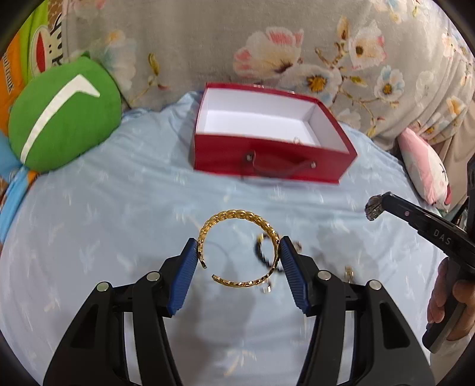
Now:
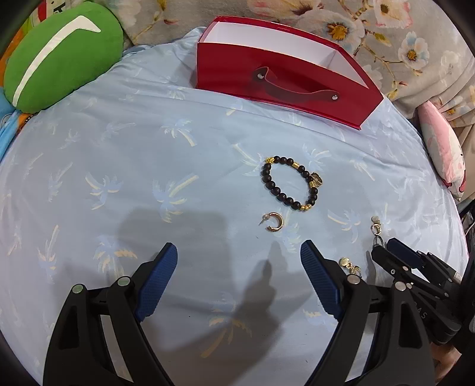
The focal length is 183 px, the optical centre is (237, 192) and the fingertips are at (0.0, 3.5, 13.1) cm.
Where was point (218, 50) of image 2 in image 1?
[212, 139]
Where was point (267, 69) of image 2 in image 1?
[254, 153]
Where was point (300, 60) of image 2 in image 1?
[282, 142]
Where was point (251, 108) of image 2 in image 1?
[243, 189]
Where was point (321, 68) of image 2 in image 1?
[300, 145]
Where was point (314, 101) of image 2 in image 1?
[296, 172]
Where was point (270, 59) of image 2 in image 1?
[257, 143]
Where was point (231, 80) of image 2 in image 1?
[224, 161]
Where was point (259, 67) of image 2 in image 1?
[247, 150]
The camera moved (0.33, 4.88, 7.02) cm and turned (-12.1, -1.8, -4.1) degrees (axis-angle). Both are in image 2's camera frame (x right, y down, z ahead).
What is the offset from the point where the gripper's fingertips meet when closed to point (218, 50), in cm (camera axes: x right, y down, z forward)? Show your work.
Match in image 1: (212, 139)
Lens distortion: too large to triangulate
Depth by eye ≈ 19.7 cm
Right of the camera ≈ -2.6 cm
Down from the camera ≈ -19.7 cm
From the fingertips = (right, down, depth) - fingertips = (-2.6, -19.7, 19.7) - (0.0, 3.5, 13.1) = (-2.6, -23.2, 6.6) cm
Between the fingers? no
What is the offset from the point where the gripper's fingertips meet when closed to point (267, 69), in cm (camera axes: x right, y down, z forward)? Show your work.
Match in image 1: (254, 153)
Lens distortion: too large to triangulate
Depth by eye ≈ 21.7 cm
Right of the camera ≈ 4.3 cm
Down from the camera ≈ -17.6 cm
From the fingertips = (right, down, depth) - fingertips = (4.3, -17.6, 21.7) - (0.0, 3.5, 13.1) = (4.3, -21.1, 8.6) cm
Between the fingers? no
